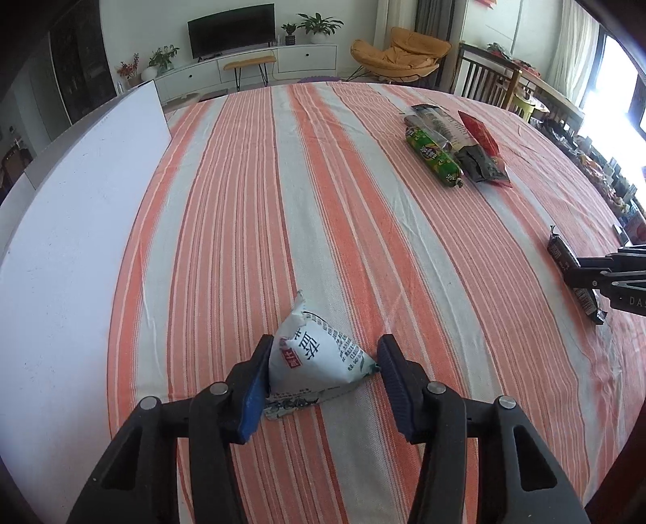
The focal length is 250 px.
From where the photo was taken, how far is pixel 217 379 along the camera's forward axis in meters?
0.12

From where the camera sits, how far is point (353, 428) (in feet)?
0.35

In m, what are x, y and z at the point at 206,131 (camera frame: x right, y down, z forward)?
(-0.162, -0.199, 0.265)

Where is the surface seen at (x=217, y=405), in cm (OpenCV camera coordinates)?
(-3.5, 4.1, 6.6)

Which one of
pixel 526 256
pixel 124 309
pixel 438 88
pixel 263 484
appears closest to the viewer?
pixel 263 484

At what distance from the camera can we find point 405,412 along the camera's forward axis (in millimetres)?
73

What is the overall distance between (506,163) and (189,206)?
15.49 inches

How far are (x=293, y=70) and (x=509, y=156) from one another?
8.123 ft

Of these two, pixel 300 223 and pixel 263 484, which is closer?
pixel 263 484

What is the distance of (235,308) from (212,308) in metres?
0.01

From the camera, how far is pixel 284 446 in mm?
101

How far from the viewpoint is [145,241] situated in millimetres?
166

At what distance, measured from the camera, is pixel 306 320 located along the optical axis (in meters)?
0.10

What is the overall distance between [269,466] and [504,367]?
0.489ft

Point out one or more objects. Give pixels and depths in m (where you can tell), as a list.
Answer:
- white board [80, 201]
- white triangular snack pouch [319, 358]: 0.094 m
- striped tablecloth [323, 201]: 0.187 m
- bar [565, 257]

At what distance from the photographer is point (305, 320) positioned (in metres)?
0.10

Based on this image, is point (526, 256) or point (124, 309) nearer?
point (124, 309)

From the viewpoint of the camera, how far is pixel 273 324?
135 millimetres
